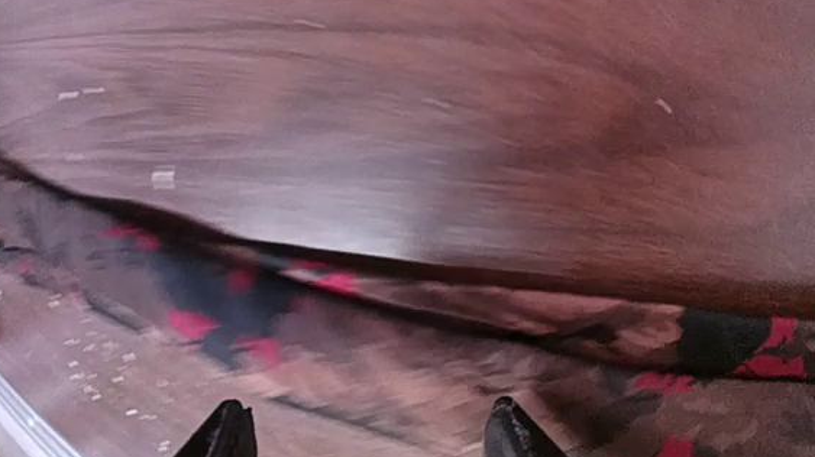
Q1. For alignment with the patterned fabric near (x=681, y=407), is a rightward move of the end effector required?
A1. yep

